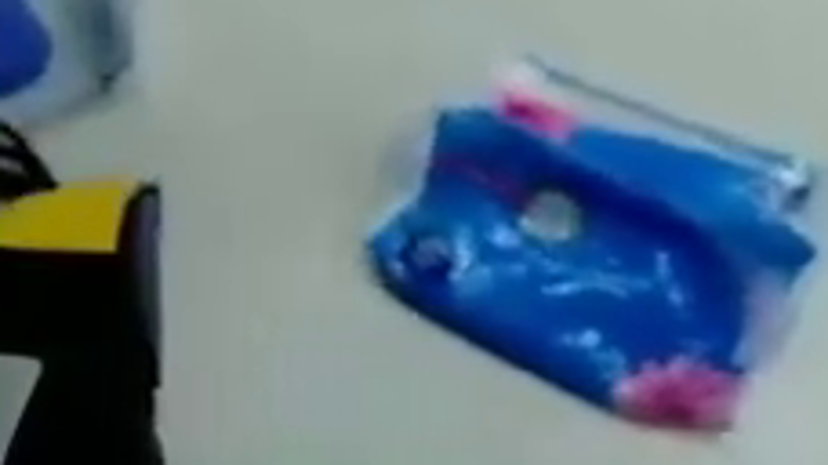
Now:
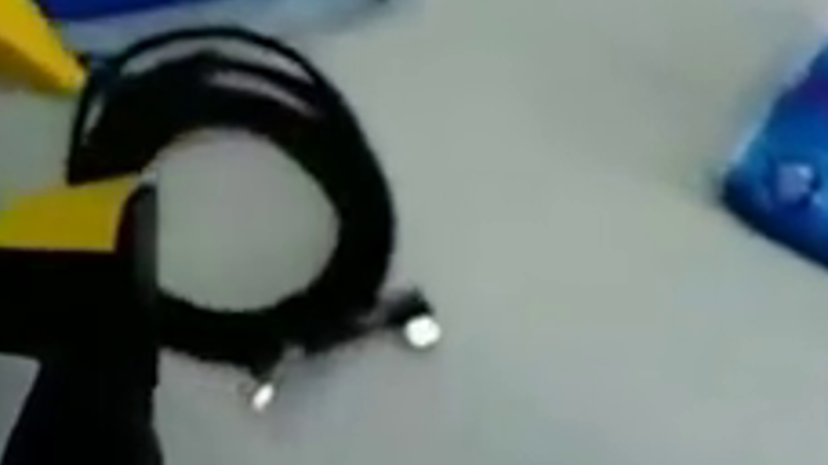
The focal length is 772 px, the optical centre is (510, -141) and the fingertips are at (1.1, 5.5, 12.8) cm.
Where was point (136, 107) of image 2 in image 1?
out of view
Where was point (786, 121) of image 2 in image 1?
[435, 199]
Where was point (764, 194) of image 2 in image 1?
[405, 275]
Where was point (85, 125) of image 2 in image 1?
out of view
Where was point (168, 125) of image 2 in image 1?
out of view
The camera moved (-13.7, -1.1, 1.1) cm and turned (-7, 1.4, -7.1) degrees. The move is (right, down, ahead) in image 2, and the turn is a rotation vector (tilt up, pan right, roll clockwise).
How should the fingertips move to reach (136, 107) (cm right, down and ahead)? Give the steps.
Match in image 1: out of view, so can't triangulate
Estimated depth ≈ 22.4 cm
Right of the camera ≈ -12.4 cm
Down from the camera ≈ 8.2 cm
From the fingertips = (right, down, depth) - fingertips = (-12.4, 8.2, 22.4) - (1.1, 5.5, 12.8) = (-13.5, 2.7, 9.6) cm
Would the fingertips close on that exact spot? no
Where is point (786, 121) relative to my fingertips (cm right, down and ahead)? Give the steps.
Match in image 1: (435, 199)
Lens distortion: too large to triangulate
Estimated depth ≈ 23.9 cm
Right of the camera ≈ 9.3 cm
Down from the camera ≈ 8.9 cm
From the fingertips = (right, down, depth) - fingertips = (9.3, 8.9, 23.9) - (1.1, 5.5, 12.8) = (8.2, 3.4, 11.1) cm
Would the fingertips close on that exact spot? no
